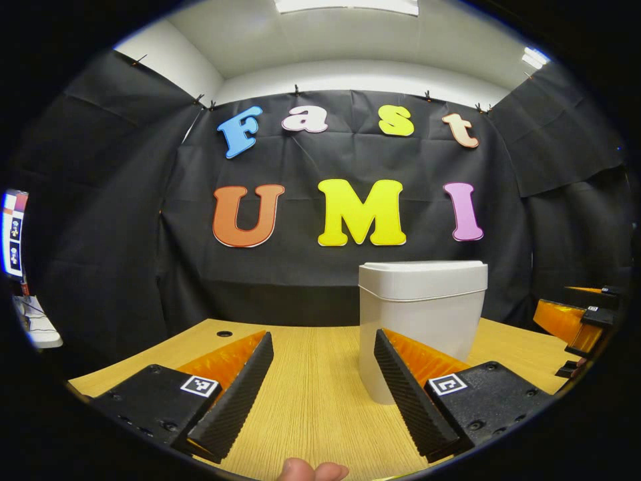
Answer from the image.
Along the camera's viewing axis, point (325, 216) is 77 cm out.
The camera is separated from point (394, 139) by 82 cm.
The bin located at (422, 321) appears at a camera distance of 22 cm.
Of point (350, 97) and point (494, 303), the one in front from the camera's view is point (494, 303).
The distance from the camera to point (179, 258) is 73 cm.
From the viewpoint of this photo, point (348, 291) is 73 cm away.
